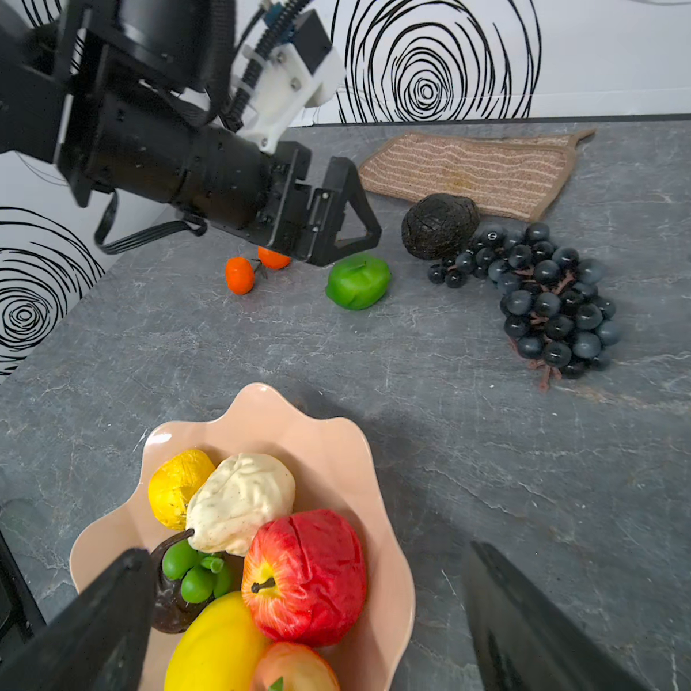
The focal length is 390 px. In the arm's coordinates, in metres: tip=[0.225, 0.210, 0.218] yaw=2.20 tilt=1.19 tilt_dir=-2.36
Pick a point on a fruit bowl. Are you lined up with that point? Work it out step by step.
Fruit bowl: pixel (334, 454)
Where the gripper would land if lowered straight down: (404, 626)
Gap right in the image ≈ -0.037 m
Gap up in the image ≈ 0.101 m
Image right, in the arm's axes = (cos(yaw), sin(yaw)) = (cos(2.20), sin(2.20)) = (-0.589, 0.808)
Image up, in the arm's axes = (-sin(yaw), cos(yaw)) = (-0.808, -0.589)
Move = gap right × image right + gap up × image up = -0.037 × (-0.589, 0.808) + 0.101 × (-0.808, -0.589) = (-0.060, -0.089) m
Goal = tip + move = (0.225, 0.210) + (-0.060, -0.089) = (0.165, 0.121) m
Length of the move = √((-0.060)² + (-0.089)²) = 0.107 m
Lined up (within 0.02 m)? 0.107 ≥ 0.02, so no
